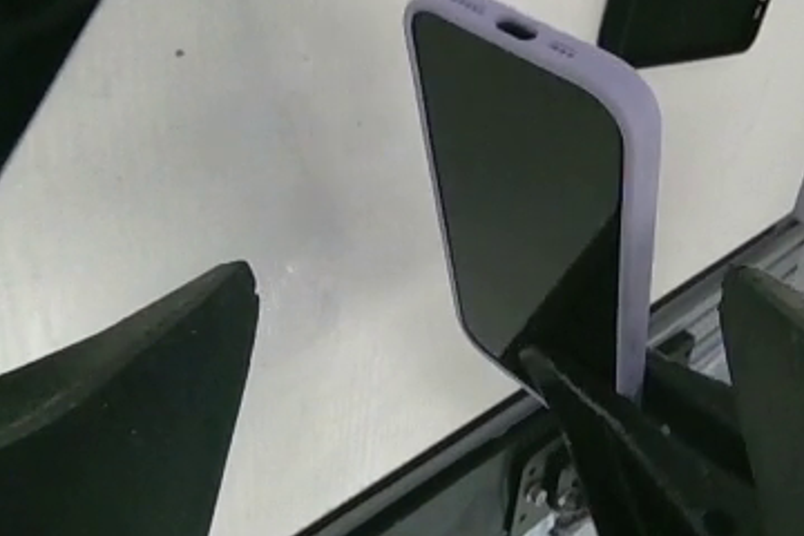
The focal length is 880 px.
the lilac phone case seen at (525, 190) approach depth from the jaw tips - 0.06 meters.
